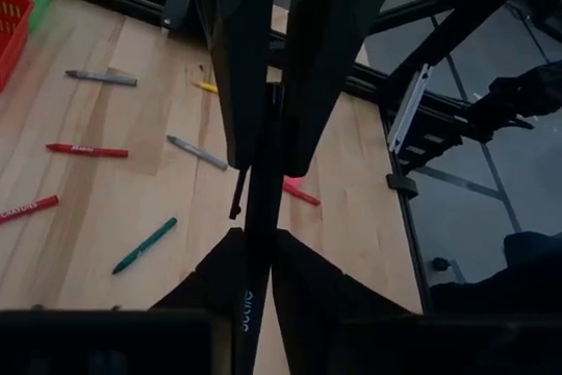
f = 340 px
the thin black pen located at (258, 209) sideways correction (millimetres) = left by 3
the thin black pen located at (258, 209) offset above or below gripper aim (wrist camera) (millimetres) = up by 17
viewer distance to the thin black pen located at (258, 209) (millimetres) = 96
